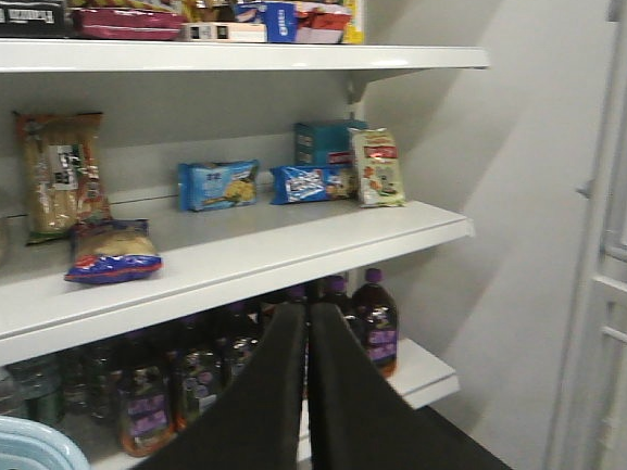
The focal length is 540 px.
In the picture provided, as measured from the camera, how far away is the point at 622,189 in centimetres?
58.3

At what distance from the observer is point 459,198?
1.26 metres

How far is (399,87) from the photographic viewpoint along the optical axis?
1.35 meters

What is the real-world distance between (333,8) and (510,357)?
0.85m

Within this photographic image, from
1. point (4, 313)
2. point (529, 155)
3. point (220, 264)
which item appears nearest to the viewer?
point (4, 313)

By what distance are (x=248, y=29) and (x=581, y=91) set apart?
636mm

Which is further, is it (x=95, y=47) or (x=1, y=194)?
(x=1, y=194)

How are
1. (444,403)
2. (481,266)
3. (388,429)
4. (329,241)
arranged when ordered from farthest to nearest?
(444,403), (481,266), (329,241), (388,429)

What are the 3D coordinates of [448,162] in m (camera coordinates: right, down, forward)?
(0.317, -0.173, 1.262)

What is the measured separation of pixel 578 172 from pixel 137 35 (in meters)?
0.81

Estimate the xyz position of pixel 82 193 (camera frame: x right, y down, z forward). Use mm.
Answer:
(-371, -67, 858)

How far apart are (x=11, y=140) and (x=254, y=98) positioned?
45.6 cm

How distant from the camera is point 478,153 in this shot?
3.898 ft

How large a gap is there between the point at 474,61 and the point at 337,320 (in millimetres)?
873

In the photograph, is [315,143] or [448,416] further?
[448,416]

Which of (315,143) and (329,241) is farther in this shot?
(315,143)

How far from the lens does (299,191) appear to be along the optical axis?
41.84 inches

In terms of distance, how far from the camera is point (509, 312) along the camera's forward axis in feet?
3.92

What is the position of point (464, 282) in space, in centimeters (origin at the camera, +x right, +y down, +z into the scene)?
(35.8, 11.3, 128.8)

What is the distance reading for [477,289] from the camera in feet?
4.13

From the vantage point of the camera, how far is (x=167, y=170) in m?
1.02

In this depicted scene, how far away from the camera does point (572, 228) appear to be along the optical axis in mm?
1043

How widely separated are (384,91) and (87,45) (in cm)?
97.5
